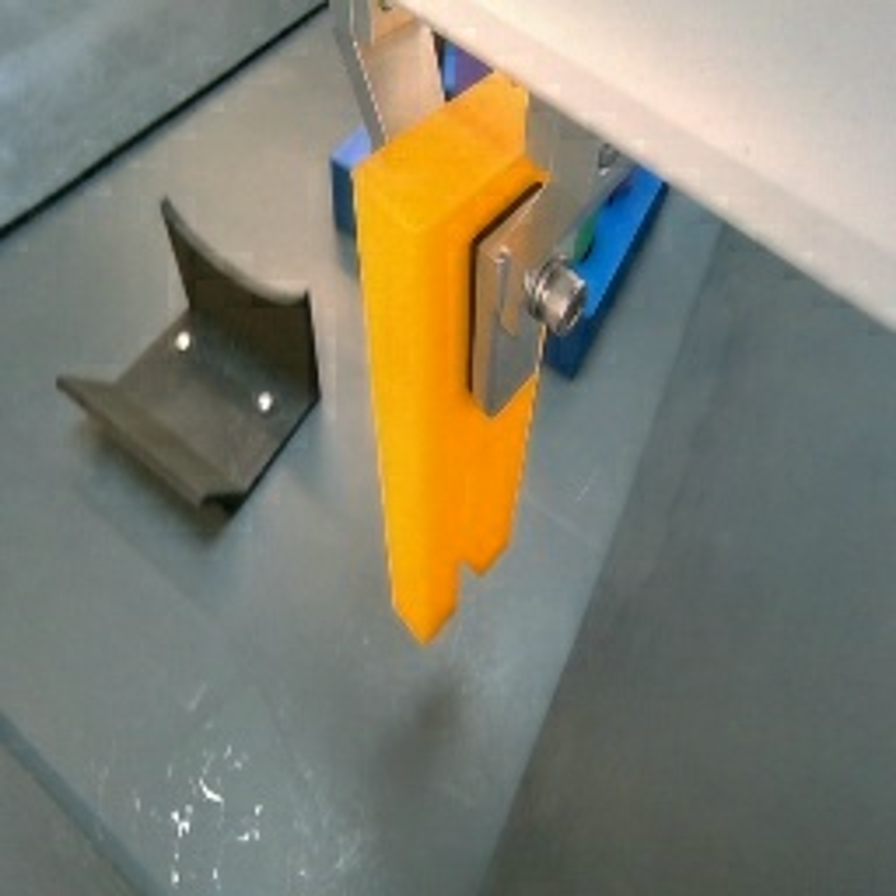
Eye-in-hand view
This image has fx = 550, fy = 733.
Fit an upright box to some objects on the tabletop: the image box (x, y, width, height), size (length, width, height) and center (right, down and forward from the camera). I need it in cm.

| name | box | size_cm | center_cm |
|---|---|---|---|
| black curved bracket | [56, 200, 262, 308] | [12.1, 10.7, 6.2] | [-16.4, -3.5, 34.7] |

